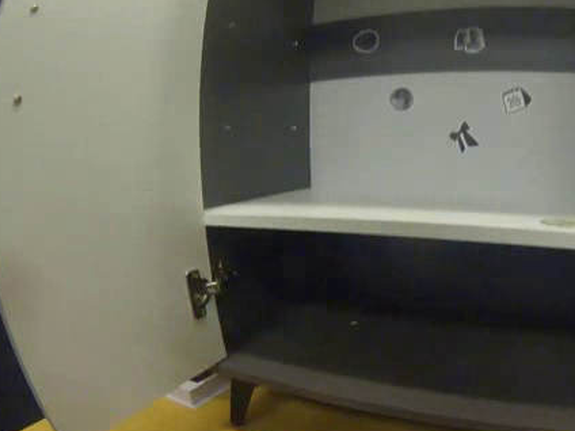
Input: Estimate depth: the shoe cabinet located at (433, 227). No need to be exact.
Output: The distance between the lens and the shoe cabinet located at (433, 227) is 35 centimeters.
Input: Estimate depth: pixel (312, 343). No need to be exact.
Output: The distance between the lens and pixel (312, 343) is 54 centimeters.
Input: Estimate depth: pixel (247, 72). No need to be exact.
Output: The distance between the lens and pixel (247, 72) is 56 centimeters.
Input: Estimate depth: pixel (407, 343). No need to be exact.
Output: The distance between the lens and pixel (407, 343) is 51 centimeters.
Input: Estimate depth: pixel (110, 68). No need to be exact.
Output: The distance between the lens and pixel (110, 68) is 38 centimeters.
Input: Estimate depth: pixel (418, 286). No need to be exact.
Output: The distance between the lens and pixel (418, 286) is 63 centimeters.
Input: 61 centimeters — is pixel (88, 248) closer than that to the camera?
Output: Yes.
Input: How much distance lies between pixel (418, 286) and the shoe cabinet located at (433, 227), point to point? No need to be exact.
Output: The real-world distance between pixel (418, 286) and the shoe cabinet located at (433, 227) is approximately 31 centimeters.
